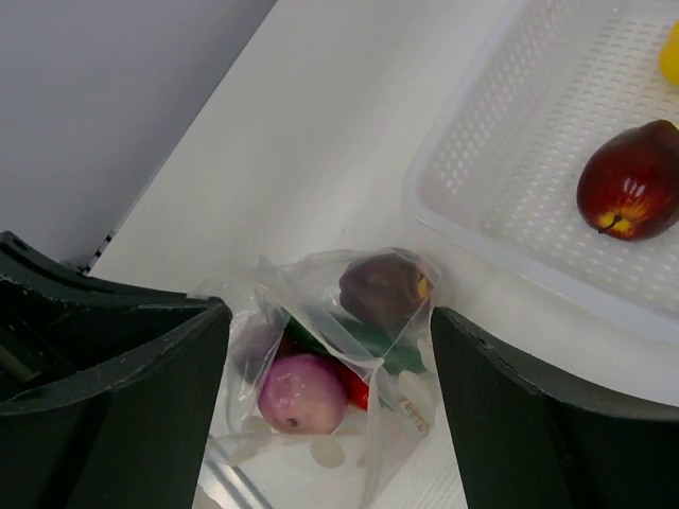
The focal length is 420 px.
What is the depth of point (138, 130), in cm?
67.1
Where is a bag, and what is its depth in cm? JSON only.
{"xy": [352, 310], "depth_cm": 34.6}
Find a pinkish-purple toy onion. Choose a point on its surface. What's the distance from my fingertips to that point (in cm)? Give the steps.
Where the fingertips would meet: at (329, 314), depth ≈ 14.9 cm
Pinkish-purple toy onion: at (302, 397), depth ≈ 32.9 cm
Ahead = object depth − fingertip depth = 32.9 − 14.9 = 18.0 cm
Right of the fingertips ≈ -2.5 cm
Down from the fingertips ≈ 9.0 cm
Total distance = √(ahead² + right² + down²) = √(18.0² + (-2.5)² + 9.0²) = 20.3 cm
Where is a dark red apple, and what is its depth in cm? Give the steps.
Pixel: (628, 186)
Edge pixels: (628, 129), (628, 240)
Size in the image = 240 − 129 = 111 px
Physical size ≈ 8.5 cm
Depth = focal length × physical size / size in the image = 420 × 8.5 / 111 = 32.2 cm
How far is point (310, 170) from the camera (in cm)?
52.1
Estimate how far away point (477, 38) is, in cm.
47.9
